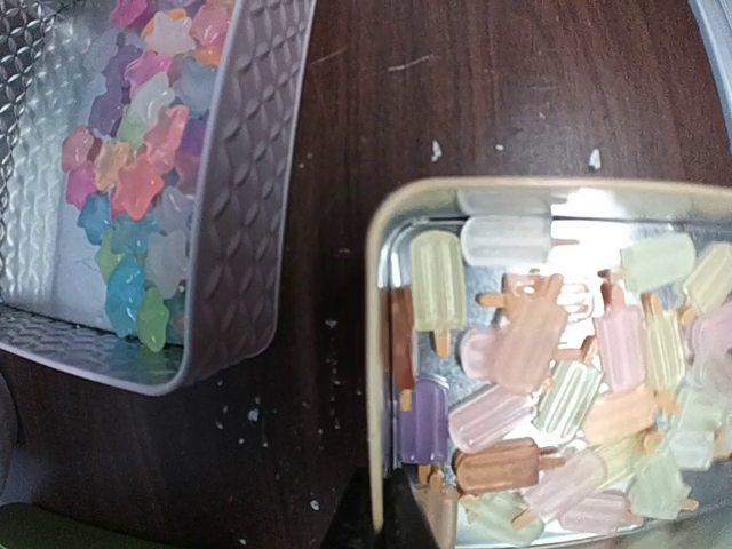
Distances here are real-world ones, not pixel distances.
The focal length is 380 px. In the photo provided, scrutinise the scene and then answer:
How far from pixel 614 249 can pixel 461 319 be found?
0.056 meters

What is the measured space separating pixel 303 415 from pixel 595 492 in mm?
108

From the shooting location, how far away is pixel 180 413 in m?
0.129

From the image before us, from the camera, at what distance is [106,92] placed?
0.400 feet

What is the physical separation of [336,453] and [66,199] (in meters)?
0.154

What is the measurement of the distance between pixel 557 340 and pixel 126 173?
0.158 metres

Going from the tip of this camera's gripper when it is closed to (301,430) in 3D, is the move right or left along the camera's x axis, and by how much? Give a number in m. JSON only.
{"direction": "left", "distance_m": 0.026}

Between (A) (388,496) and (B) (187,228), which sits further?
(B) (187,228)

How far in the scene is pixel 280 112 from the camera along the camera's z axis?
0.106 m

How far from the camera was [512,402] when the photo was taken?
0.361 ft

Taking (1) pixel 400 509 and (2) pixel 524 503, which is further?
(2) pixel 524 503

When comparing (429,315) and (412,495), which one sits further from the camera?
(429,315)

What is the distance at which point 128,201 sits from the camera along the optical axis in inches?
4.58

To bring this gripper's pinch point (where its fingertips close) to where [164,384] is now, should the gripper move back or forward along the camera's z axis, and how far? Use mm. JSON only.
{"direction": "back", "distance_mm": 17}

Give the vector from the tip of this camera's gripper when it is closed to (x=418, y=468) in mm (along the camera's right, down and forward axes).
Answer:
(12, 4, 17)

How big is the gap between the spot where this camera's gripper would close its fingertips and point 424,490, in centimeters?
2.6

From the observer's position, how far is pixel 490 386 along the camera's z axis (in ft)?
0.361

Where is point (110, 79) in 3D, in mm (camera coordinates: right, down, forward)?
(-114, -89, 122)

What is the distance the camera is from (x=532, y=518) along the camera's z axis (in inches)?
4.34

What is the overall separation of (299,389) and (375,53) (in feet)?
0.382

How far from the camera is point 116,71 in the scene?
121 mm

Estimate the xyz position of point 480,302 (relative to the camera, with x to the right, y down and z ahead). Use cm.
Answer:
(3.0, 0.5, 10.9)

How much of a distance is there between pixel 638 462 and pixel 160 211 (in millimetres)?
188

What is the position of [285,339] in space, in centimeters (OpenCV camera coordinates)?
(-3.0, 1.7, 12.3)

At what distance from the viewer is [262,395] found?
125 mm
